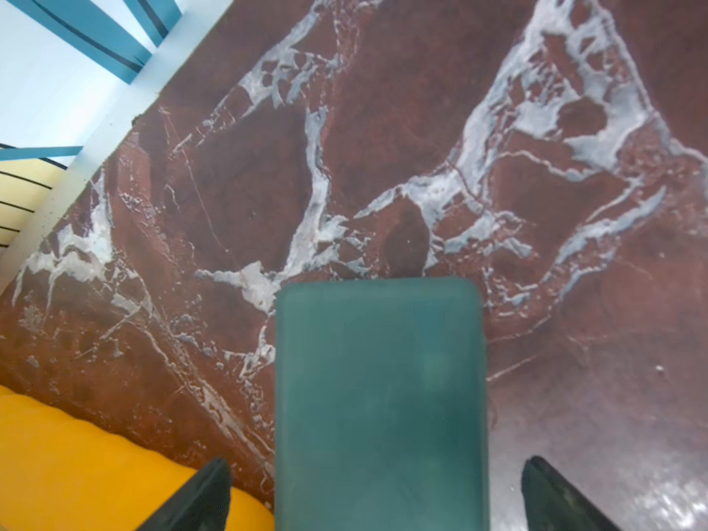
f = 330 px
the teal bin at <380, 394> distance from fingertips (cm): 2.1
